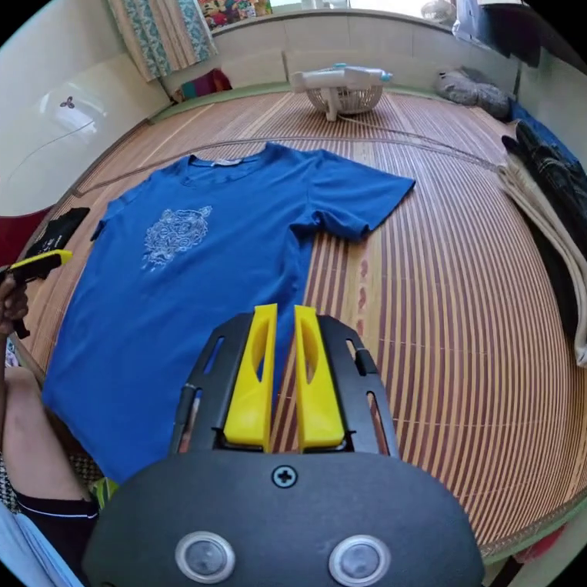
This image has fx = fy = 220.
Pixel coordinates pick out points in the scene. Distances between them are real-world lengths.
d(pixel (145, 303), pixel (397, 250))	50 cm
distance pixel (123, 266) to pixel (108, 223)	23 cm
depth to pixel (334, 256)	37 cm
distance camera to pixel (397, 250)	35 cm
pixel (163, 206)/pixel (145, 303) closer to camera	pixel (145, 303)
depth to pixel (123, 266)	45 cm
